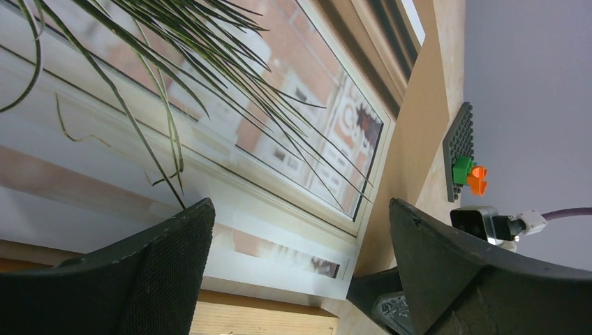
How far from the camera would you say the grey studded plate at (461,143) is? 504 mm
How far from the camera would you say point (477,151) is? 605 mm
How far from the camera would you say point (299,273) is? 221 mm
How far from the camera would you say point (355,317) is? 309 mm
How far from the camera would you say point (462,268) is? 82 mm
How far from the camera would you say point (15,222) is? 101 mm
